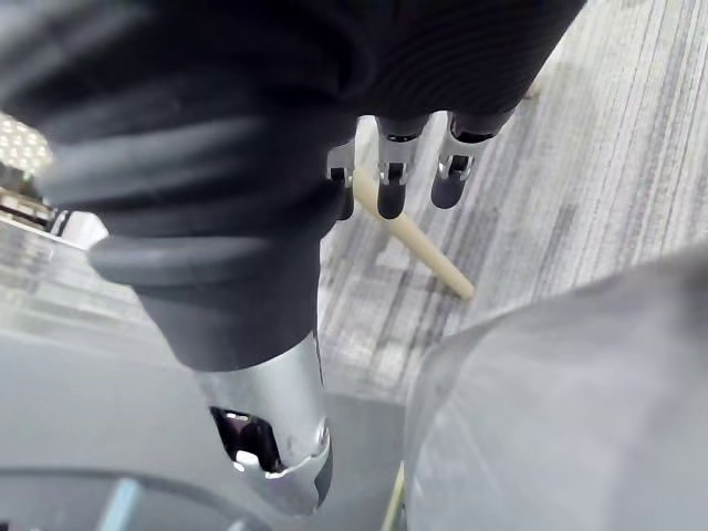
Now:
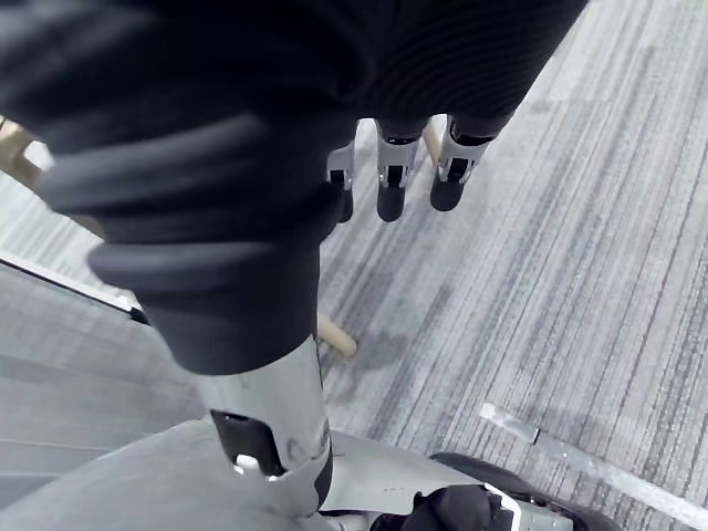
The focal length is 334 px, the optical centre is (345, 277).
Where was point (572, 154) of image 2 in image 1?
[686, 36]
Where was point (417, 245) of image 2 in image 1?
[520, 172]
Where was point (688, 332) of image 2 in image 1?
out of view
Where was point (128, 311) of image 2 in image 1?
hidden
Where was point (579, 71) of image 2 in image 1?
out of view
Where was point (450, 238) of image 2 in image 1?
[560, 156]
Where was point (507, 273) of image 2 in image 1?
[640, 174]
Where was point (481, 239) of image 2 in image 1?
[599, 148]
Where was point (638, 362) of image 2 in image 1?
out of view
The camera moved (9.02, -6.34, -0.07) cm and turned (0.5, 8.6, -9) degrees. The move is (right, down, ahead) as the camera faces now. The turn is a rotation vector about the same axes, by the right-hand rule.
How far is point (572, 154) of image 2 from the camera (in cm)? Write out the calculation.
Match in image 1: (686, 36)
Lens distortion: too large to triangulate
Depth by eye ≈ 49.2 cm
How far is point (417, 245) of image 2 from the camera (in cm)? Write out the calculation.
Match in image 1: (520, 172)
Lens distortion: small
Corrected for the turn = (520, 172) rotated by (-0.5, -8.6, 9) degrees = (473, 205)
Parallax in x = 473 - 417 = 56 px
Pixels from centre = 473 - 345 = 128 px
Depth = (focal length × move right - pixels from centre × move ahead) / parallax = (334 × 9.02 - 128 × (-0.07)) / 56 = (3012.68 - (-8.96)) / 56 = 3021.64 / 56 = 54.0 cm
